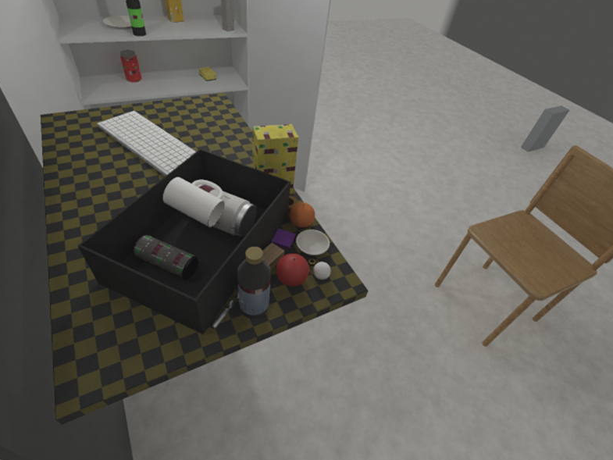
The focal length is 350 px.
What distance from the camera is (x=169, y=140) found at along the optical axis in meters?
1.095

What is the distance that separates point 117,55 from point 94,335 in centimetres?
191.0

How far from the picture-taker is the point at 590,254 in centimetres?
231.2

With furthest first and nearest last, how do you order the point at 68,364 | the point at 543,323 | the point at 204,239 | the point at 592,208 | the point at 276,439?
the point at 543,323
the point at 592,208
the point at 276,439
the point at 204,239
the point at 68,364

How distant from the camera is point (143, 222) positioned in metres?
0.799

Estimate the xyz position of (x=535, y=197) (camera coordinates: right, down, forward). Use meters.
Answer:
(1.133, -0.159, 1.734)

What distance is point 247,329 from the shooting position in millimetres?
704

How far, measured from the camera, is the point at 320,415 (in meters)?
1.457

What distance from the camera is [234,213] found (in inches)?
31.81

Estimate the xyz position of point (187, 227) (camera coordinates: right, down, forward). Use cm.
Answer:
(-29.4, -0.6, 87.1)

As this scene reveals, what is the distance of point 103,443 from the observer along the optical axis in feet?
3.284

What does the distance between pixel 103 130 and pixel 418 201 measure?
2.009 metres

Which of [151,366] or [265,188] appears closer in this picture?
[151,366]

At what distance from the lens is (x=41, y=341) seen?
2.591ft

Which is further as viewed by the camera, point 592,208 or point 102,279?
point 592,208

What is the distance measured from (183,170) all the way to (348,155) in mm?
2098

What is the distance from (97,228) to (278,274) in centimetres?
45.9
